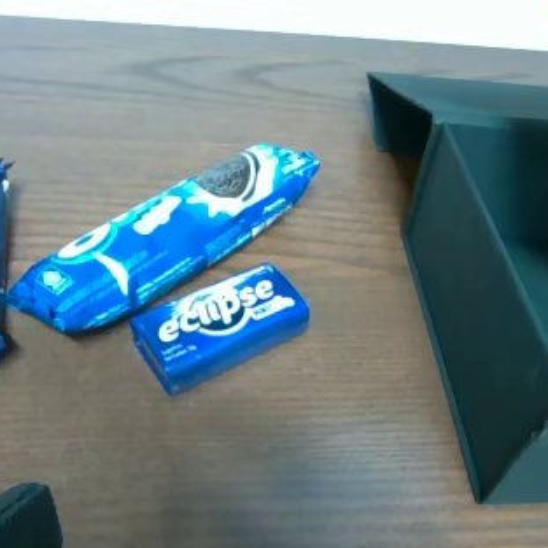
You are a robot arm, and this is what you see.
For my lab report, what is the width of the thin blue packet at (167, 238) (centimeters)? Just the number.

4.2

